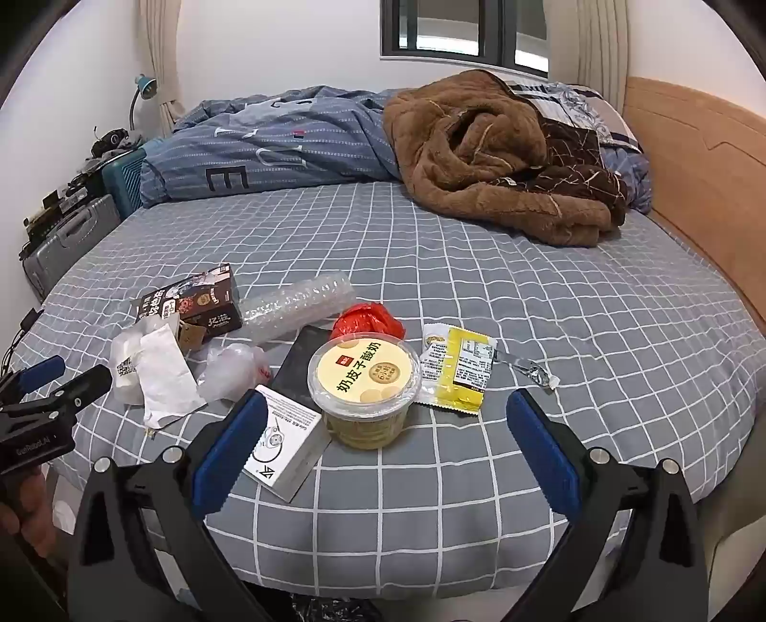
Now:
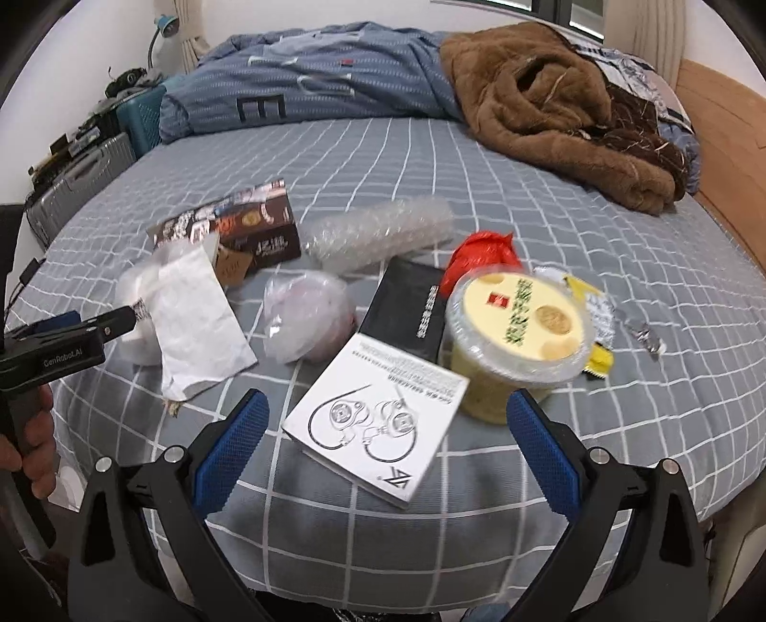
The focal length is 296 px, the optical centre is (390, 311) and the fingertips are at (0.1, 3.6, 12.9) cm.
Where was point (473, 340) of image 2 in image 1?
[315, 389]
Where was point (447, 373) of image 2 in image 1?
[309, 411]
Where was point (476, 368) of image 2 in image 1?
[319, 407]
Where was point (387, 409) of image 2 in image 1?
[268, 432]
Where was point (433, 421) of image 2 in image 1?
[293, 440]
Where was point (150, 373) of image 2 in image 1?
[136, 410]
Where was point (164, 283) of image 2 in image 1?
[144, 348]
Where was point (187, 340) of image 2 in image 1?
[160, 388]
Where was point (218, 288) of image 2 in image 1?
[179, 353]
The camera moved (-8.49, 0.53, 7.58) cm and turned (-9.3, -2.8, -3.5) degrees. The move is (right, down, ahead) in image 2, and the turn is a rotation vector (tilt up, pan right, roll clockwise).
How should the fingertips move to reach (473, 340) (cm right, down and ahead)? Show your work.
Match in image 1: (315, 389)
Lens distortion: small
Corrected for the turn = (315, 389) rotated by (9.3, 2.8, 3.5) degrees = (329, 335)
Parallax in x = 329 - 473 = -144 px
Pixels from centre = 329 - 390 = -61 px
Depth = (focal length * move right - pixels from centre * move ahead) / parallax = (296 * (-8.49) - (-61) * 7.58) / (-144) = (-2513.04 - (-462.38)) / (-144) = -2050.66 / (-144) = 14.2 cm
Right of the camera = (x - centre x) * depth / focal length = (473 - 390) * 14.2 / 296 = 4.0 cm
Down from the camera = (y - centre y) * depth / focal length = (340 - 311) * 14.2 / 296 = 1.4 cm
Offset = (right, down, depth) - fingertips = (4.0, 1.4, 14.2) - (0.1, 3.6, 12.9) = (3.9, -2.2, 1.3) cm
Between the fingers? no
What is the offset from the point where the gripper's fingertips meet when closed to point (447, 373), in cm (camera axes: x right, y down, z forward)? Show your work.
Match in image 1: (309, 411)
Lens distortion: too large to triangulate
Estimated depth ~ 14.8 cm
Right of the camera = (x - centre x) * depth / focal length = (447 - 390) * 14.8 / 296 = 2.9 cm
Down from the camera = (y - centre y) * depth / focal length = (373 - 311) * 14.8 / 296 = 3.1 cm
Offset = (right, down, depth) - fingertips = (2.9, 3.1, 14.8) - (0.1, 3.6, 12.9) = (2.8, -0.5, 1.9) cm
Between the fingers? no
